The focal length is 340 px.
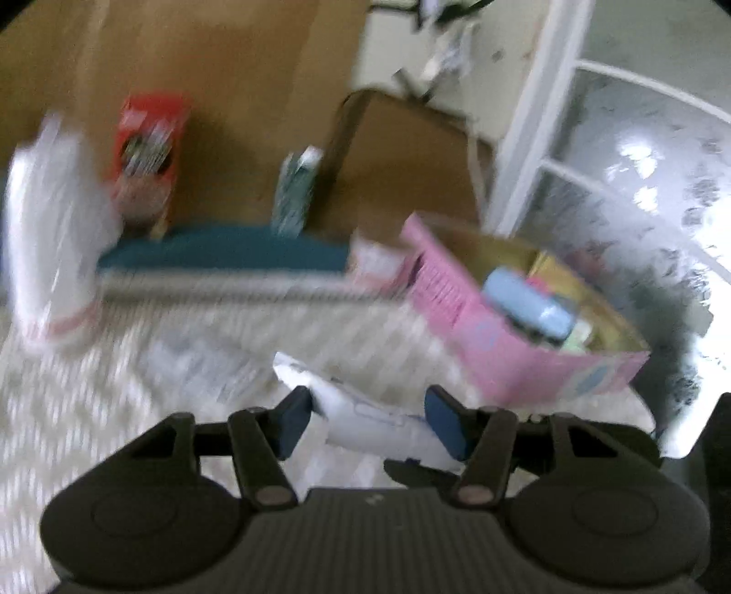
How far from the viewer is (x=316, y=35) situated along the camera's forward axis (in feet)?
1.276

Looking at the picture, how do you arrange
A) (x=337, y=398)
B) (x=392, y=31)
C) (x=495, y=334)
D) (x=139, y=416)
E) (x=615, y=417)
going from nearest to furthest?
(x=337, y=398), (x=139, y=416), (x=495, y=334), (x=615, y=417), (x=392, y=31)

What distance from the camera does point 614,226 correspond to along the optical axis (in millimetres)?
534

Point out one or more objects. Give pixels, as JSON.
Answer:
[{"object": "zigzag-patterned cloth", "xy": [69, 434]}]

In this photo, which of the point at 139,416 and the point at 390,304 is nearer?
the point at 139,416

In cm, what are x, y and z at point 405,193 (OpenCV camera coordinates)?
(5.4, -21.6, 61.5)

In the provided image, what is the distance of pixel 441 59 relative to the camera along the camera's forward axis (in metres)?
0.455

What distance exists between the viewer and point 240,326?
27.6cm

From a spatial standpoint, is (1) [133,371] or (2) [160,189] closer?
(1) [133,371]

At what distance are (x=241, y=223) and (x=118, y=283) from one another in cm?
28.8

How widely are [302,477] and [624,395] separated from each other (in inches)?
17.47

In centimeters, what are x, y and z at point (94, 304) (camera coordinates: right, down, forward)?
(-23.1, -0.3, 20.5)

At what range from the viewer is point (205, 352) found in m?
0.237

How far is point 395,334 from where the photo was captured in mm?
333

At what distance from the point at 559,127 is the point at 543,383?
2.094 ft

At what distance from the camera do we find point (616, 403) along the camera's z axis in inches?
13.86

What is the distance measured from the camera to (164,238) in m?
0.369
